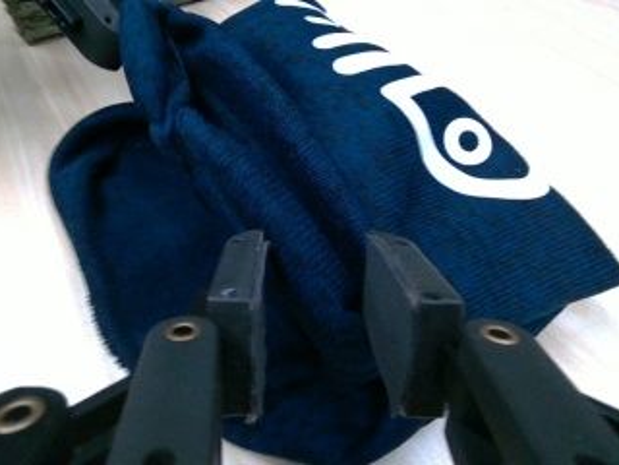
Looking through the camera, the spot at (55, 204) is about 20 centimetres away.
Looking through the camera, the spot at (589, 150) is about 25 centimetres away.
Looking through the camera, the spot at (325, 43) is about 18 centimetres away.
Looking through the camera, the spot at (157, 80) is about 14 centimetres away.
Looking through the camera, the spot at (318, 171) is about 11 centimetres away.
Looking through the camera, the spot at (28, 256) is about 19 centimetres away.
